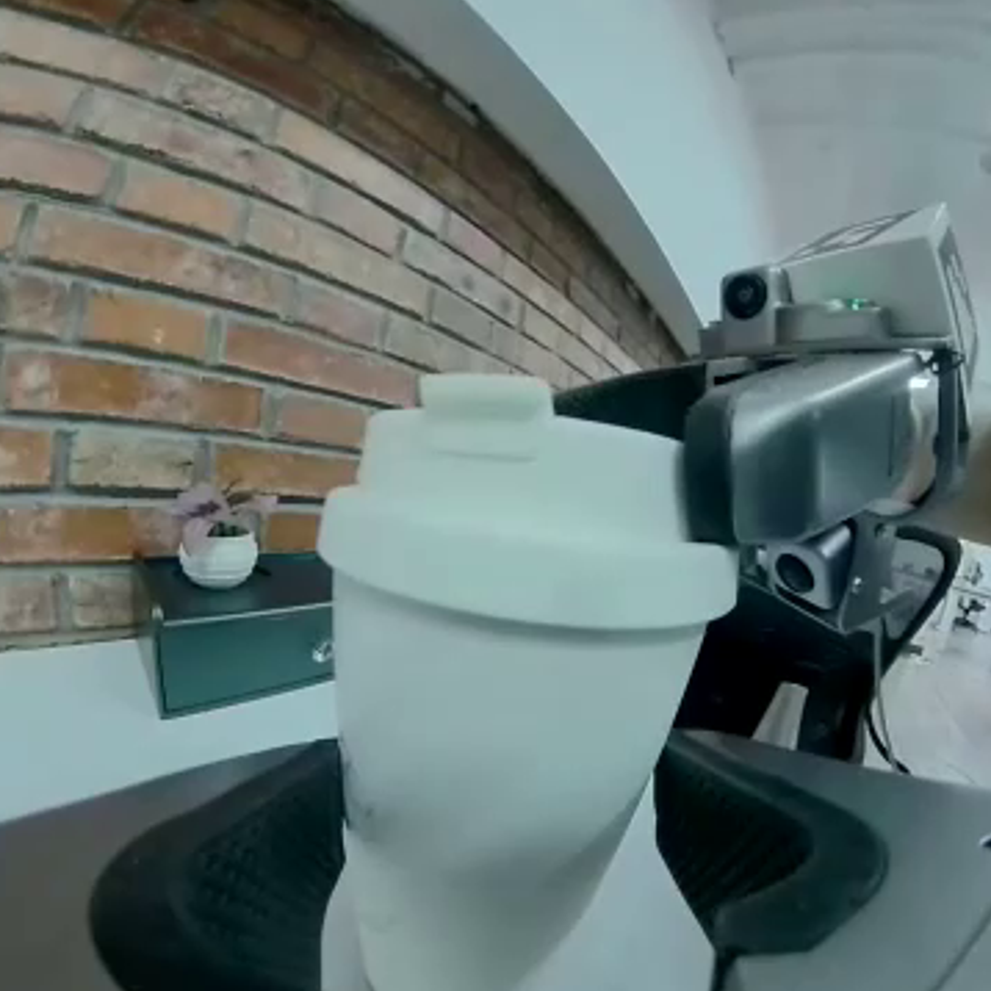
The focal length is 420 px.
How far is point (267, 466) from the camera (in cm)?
37.7
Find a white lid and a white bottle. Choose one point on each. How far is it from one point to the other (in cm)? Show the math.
White lid: pixel (488, 505), depth ≈ 5.4 cm
White bottle: pixel (527, 593), depth ≈ 5.1 cm
Difference across the image ≈ 1.2 cm
Depth difference = 5.4 - 5.1 = 0.3 cm
Total distance = sqrt(difference across the image^2 + depth difference^2) = sqrt(1.2^2 + 0.3^2) = 1.2 cm
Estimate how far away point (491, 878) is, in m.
0.067
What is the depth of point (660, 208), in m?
0.624
